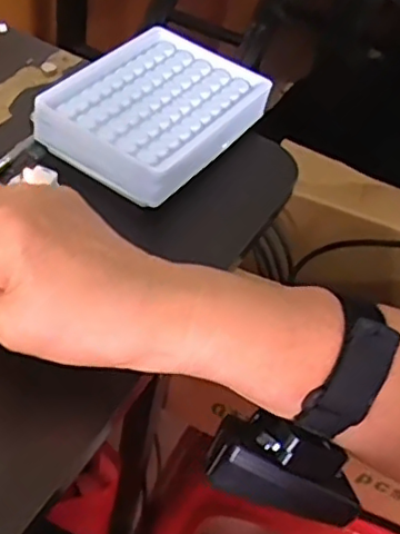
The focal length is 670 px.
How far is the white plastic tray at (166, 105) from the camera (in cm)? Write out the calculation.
Endpoints: (34, 137), (270, 82)
Real size ≈ 15.7 cm
Size in the image = √((270 - 34)² + (137 - 82)²) = 242 px
Distance from the camera = focal length × real size / size in the image = 670 × 15.7 / 242 = 43.5 cm
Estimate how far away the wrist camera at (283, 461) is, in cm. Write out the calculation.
Endpoints: (209, 449), (360, 504)
Real size ≈ 7.7 cm
Size in the image = √((360 - 209)² + (504 - 449)²) = 161 px
Distance from the camera = focal length × real size / size in the image = 670 × 7.7 / 161 = 32.0 cm
